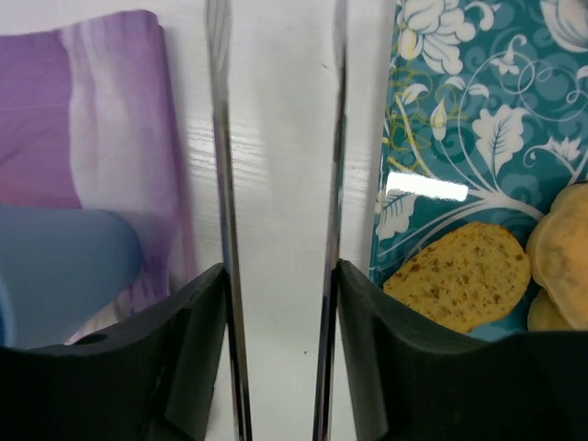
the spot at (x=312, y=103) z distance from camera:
23.4 centimeters
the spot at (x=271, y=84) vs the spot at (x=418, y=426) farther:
The spot at (x=271, y=84)
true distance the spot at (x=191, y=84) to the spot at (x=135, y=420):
21.2 centimeters
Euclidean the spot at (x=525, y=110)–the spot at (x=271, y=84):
16.2 centimeters
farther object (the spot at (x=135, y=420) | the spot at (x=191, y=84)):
The spot at (x=191, y=84)
